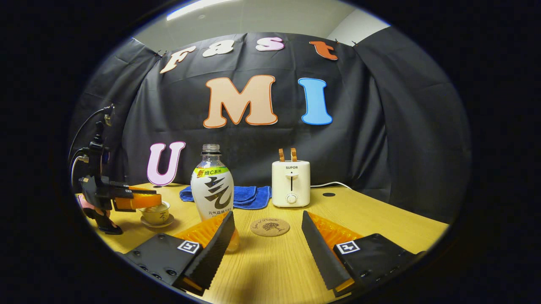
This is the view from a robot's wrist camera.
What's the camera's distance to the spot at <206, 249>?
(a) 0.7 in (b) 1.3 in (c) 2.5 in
c
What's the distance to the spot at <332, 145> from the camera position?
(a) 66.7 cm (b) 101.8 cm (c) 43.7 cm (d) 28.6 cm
a
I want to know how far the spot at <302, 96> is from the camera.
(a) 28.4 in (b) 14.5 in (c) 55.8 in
a
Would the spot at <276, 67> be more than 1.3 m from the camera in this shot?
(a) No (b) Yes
a
